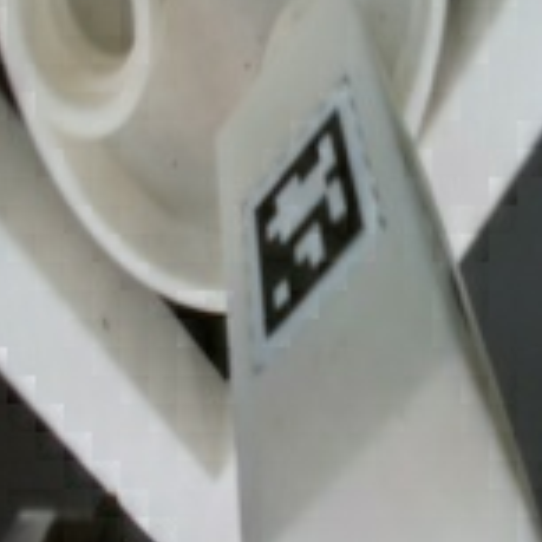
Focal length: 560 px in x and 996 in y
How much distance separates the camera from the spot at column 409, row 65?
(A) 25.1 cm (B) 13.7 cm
B
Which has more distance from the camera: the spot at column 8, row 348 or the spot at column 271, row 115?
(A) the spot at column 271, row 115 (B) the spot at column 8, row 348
B
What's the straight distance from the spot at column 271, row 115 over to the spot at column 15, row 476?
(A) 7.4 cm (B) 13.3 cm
B
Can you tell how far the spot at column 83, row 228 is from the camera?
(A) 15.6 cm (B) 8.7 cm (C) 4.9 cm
A
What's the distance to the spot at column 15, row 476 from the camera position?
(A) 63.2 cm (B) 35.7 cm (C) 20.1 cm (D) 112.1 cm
C
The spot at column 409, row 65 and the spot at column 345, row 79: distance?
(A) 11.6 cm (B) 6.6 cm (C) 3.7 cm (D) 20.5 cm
C
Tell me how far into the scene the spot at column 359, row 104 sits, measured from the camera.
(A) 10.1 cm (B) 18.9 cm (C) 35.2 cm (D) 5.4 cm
A
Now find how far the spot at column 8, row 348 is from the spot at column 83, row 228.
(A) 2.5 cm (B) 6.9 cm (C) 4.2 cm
A
